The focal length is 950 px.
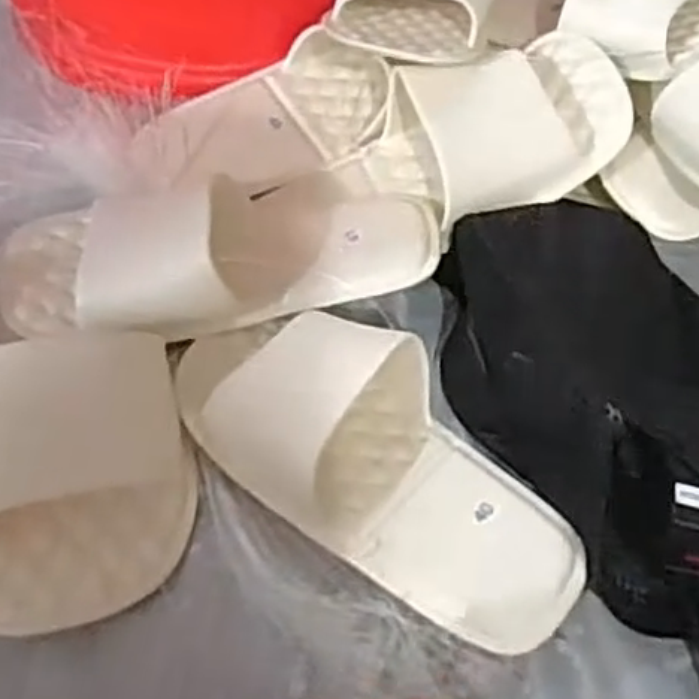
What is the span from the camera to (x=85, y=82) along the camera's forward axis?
633 millimetres

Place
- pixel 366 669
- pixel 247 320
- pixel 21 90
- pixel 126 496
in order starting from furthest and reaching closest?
1. pixel 21 90
2. pixel 247 320
3. pixel 126 496
4. pixel 366 669

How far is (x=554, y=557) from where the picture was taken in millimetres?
444

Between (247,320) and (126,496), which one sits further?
(247,320)

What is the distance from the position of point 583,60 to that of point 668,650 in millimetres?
345

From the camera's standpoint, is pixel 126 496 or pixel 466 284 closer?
pixel 126 496

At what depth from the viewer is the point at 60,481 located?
0.468 m

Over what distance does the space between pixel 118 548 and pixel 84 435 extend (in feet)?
0.196

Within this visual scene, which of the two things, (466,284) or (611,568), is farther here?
(466,284)

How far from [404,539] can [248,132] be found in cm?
29.3

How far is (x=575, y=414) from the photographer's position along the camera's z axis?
46.7 cm

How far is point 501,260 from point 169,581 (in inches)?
9.20

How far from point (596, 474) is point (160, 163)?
12.91 inches

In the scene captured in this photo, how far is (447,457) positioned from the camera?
18.73 inches

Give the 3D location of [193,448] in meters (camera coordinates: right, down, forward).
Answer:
(-0.075, 0.047, 0.490)

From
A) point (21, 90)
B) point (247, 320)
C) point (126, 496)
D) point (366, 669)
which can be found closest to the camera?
point (366, 669)

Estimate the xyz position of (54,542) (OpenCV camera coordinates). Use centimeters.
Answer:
(-12.8, 8.2, 45.1)

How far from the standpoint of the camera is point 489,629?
43.2 cm

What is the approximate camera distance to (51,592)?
44.2 centimetres

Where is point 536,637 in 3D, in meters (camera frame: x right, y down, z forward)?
(0.084, 0.124, 0.430)

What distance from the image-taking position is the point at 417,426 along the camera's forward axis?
0.489 meters

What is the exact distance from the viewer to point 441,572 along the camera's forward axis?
0.444 metres

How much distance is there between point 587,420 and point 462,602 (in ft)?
0.339
